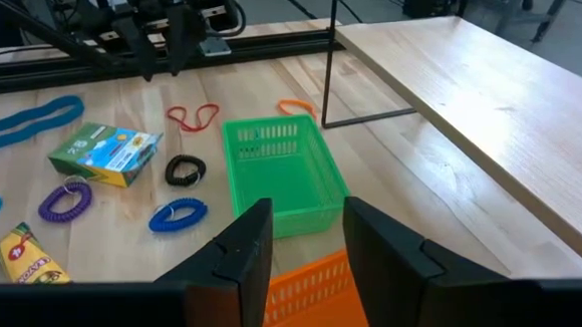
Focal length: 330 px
Estimate the straight-line distance from the gripper tips to the green tray at pixel (282, 169). Report lengths in inches. Roughly is fine.
Answer:
About 12 inches.
Estimate the straight-line distance from the gripper tips to the orange tray at pixel (313, 313). Report lengths in inches. Roughly is fine.
Answer:
About 8 inches.
Estimate the straight-line distance from the gripper tips to the purple coil. Report lengths in inches. Roughly is fine.
Answer:
About 14 inches.
